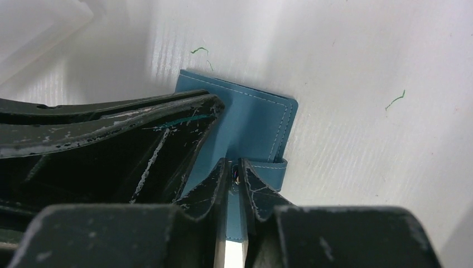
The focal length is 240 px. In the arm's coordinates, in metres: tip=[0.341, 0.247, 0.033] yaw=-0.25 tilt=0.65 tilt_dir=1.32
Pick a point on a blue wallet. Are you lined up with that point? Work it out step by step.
Blue wallet: pixel (249, 135)
Where the gripper would land if it went straight down: (233, 152)
Error right in the image ≈ 0.011 m
Error up in the image ≈ 0.013 m
Image right, in the arm's axes = (cos(yaw), sin(yaw)) = (cos(-0.25), sin(-0.25)) = (0.969, -0.247)
Image up, in the arm's axes = (-sin(yaw), cos(yaw)) = (0.247, 0.969)
Move = error right * image right + error up * image up = 0.011 * (0.969, -0.247) + 0.013 * (0.247, 0.969) = (0.014, 0.010) m
Goal = tip + move = (0.341, 0.247) + (0.014, 0.010) = (0.355, 0.257) m
Distance to move = sqrt(0.014^2 + 0.010^2) = 0.017 m
Lined up (within 0.02 m)? 0.017 < 0.02, so yes
